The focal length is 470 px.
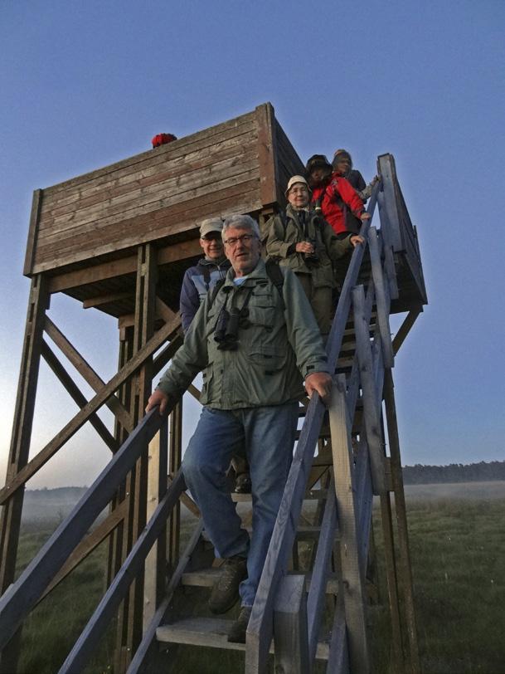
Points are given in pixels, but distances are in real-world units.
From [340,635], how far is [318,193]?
4.44 meters

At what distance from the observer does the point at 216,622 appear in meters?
2.64

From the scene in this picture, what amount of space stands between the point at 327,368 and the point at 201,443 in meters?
0.81

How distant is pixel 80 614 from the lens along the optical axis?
8.77 meters

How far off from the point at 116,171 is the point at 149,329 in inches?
108

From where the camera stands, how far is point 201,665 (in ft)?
19.6

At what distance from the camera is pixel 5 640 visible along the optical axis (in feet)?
5.60

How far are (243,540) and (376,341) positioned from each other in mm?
2278

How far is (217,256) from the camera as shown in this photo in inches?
159

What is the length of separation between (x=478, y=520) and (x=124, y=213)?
21924 mm

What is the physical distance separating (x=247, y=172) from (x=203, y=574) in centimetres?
472

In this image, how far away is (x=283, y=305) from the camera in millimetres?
2695

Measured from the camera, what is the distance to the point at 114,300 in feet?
25.7

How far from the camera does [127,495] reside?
551 cm

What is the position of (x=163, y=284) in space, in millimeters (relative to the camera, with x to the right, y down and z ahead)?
(-1442, -856, 7648)

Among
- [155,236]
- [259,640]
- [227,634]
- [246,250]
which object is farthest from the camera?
[155,236]

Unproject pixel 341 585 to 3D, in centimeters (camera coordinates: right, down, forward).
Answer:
(47, 130, 247)

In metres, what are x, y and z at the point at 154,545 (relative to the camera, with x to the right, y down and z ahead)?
(-0.62, 1.32, 2.98)

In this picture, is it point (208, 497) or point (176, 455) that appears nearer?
point (208, 497)

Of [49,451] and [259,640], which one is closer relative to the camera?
[259,640]

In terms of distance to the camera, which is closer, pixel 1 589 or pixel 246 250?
pixel 246 250

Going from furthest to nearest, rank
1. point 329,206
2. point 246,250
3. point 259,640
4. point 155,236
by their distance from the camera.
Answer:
point 155,236, point 329,206, point 246,250, point 259,640

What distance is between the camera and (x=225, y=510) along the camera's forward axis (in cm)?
256
